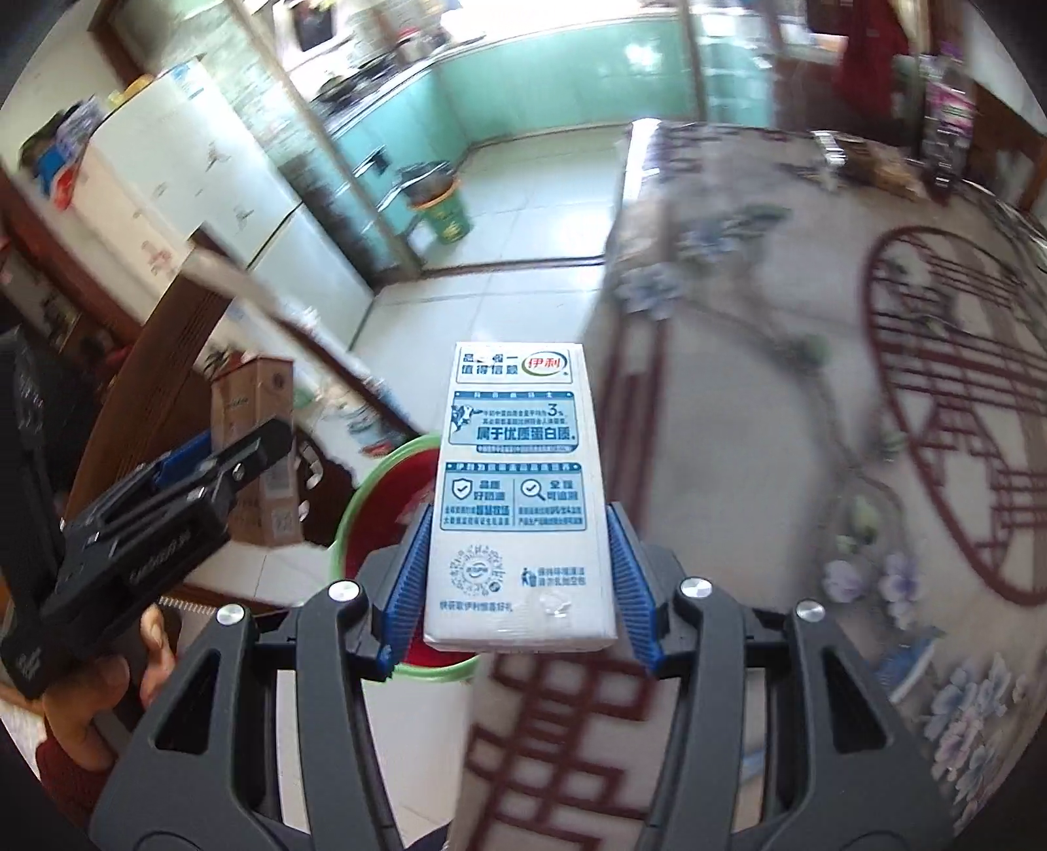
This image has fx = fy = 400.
Width across the white milk carton @ (517,550), please.
A. 0.015 metres
B. 0.050 metres
C. 0.022 metres
D. 0.033 metres
B. 0.050 metres

For this image, determine the depth of the white milk carton @ (517,550).
A. 0.323 metres
B. 0.107 metres
C. 0.186 metres
B. 0.107 metres

